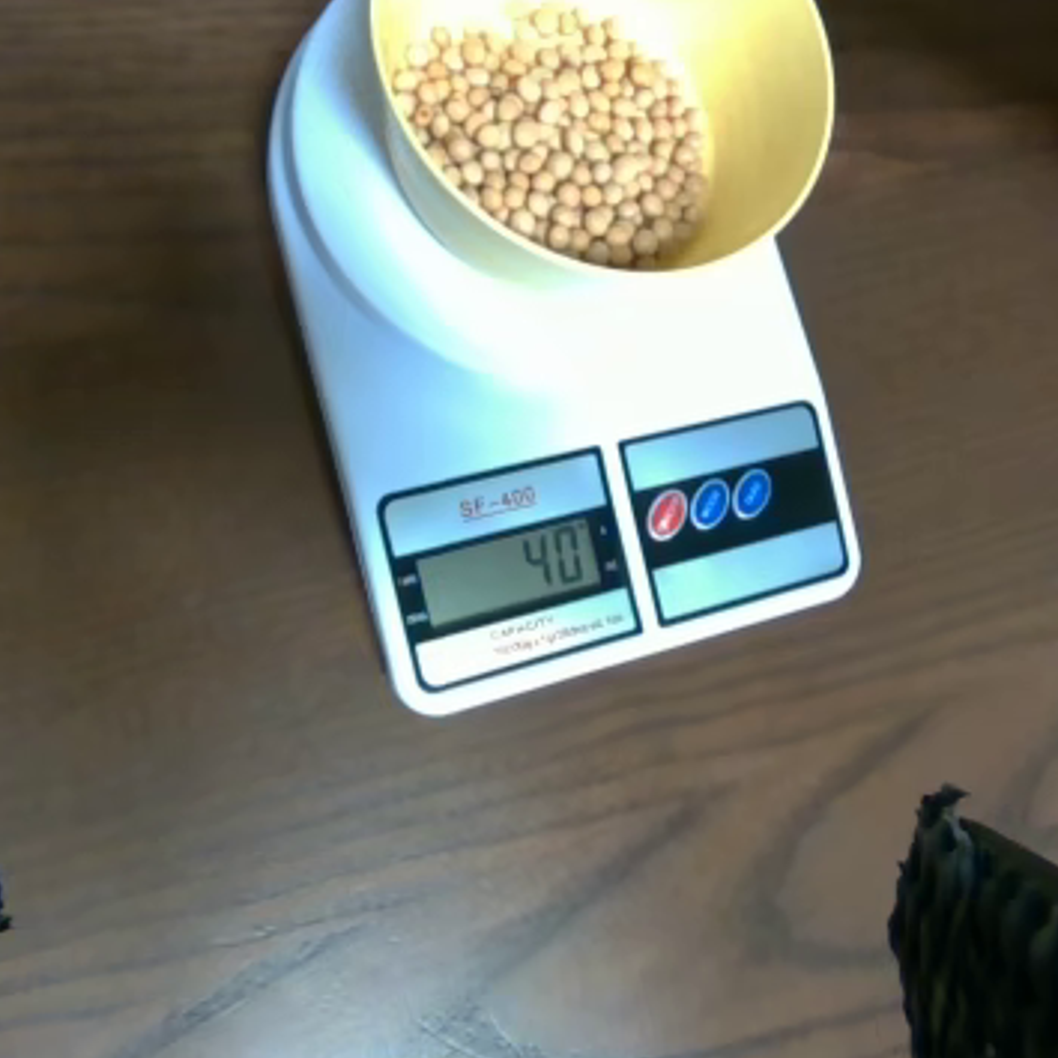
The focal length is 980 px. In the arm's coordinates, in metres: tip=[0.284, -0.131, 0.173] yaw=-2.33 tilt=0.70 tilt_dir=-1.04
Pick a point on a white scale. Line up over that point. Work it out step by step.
White scale: at (506, 369)
Spot straight below the gripper: (295, 788)
Offset right in the image ≈ 0.050 m
Offset up in the image ≈ 0.114 m
Image right, in the arm's axes = (cos(yaw), sin(yaw)) = (cos(-2.33), sin(-2.33)) = (-0.688, -0.725)
Image up, in the arm's axes = (-sin(yaw), cos(yaw)) = (0.725, -0.688)
Move = offset right * image right + offset up * image up = 0.050 * (-0.688, -0.725) + 0.114 * (0.725, -0.688) = (0.048, -0.115) m
New position = tip + move = (0.284, -0.131) + (0.048, -0.115) = (0.332, -0.246) m
Distance to move = sqrt(0.048^2 + (-0.115)^2) = 0.125 m
Lined up to begin with (within 0.02 m)? 0.125 >= 0.02, so no
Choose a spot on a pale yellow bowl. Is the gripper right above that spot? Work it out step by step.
Pale yellow bowl: at (769, 174)
Spot straight below the gripper: (295, 788)
Offset right in the image ≈ 0.111 m
Offset up in the image ≈ 0.159 m
Image right, in the arm's axes = (cos(yaw), sin(yaw)) = (cos(-2.33), sin(-2.33)) = (-0.688, -0.725)
Image up, in the arm's axes = (-sin(yaw), cos(yaw)) = (0.725, -0.688)
Move = offset right * image right + offset up * image up = 0.111 * (-0.688, -0.725) + 0.159 * (0.725, -0.688) = (0.039, -0.190) m
New position = tip + move = (0.284, -0.131) + (0.039, -0.190) = (0.323, -0.321) m
Distance to move = sqrt(0.039^2 + (-0.190)^2) = 0.194 m
Lined up (within 0.02 m)? 0.194 >= 0.02, so no
